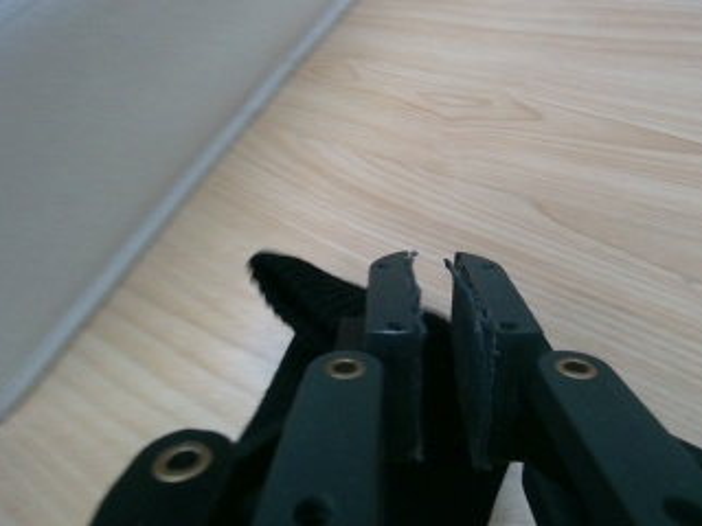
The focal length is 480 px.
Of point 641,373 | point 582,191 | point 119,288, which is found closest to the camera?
point 641,373

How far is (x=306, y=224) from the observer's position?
0.198 meters

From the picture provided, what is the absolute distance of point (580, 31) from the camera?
9.17 inches

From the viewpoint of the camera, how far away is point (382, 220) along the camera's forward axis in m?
0.189

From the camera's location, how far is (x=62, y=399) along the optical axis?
0.575 feet

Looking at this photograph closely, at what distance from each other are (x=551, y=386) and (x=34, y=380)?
0.603 feet

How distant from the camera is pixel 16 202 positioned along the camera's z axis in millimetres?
164

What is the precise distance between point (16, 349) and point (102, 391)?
0.108 feet

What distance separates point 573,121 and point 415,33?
113 millimetres

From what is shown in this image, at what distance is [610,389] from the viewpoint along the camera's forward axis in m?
0.063

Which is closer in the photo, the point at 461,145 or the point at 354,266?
the point at 354,266

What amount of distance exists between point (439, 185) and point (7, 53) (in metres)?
0.148

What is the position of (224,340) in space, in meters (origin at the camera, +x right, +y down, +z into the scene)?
(-0.044, 0.028, 0.173)

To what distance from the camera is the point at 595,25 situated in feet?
0.765

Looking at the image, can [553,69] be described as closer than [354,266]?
No

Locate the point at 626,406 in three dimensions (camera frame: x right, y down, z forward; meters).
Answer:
(0.036, 0.019, 0.059)

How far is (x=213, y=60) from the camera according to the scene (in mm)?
219

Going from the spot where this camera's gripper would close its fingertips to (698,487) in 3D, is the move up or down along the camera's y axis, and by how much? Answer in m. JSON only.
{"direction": "down", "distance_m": 0.017}

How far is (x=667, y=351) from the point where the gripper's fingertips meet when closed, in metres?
0.081

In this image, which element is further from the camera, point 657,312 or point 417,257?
point 417,257

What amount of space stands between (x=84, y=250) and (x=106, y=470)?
0.081 meters

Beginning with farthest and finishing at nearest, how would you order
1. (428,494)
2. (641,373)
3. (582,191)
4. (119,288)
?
(119,288) > (582,191) > (641,373) > (428,494)

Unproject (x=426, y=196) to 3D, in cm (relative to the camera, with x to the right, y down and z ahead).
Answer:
(3.1, -2.7, 19.1)

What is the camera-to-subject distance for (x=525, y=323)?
3.05 inches

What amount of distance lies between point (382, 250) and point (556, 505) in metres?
0.127

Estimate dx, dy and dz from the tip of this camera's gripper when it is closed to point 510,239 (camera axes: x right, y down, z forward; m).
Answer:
(0.039, -0.015, 0.058)

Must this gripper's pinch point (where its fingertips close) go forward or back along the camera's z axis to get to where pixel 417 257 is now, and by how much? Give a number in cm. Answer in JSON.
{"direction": "forward", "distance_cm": 6.3}
